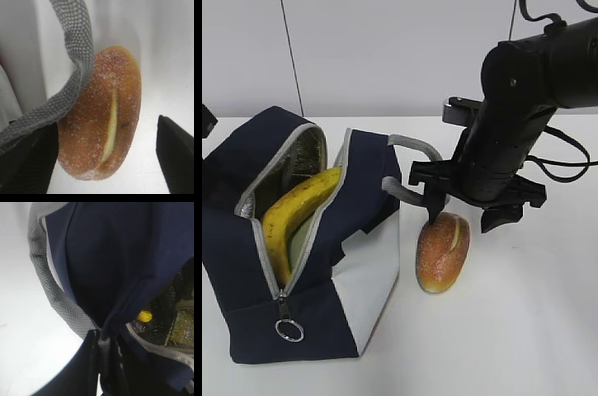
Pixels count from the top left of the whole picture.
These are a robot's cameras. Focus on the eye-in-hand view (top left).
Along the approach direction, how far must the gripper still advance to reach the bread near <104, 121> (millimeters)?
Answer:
9
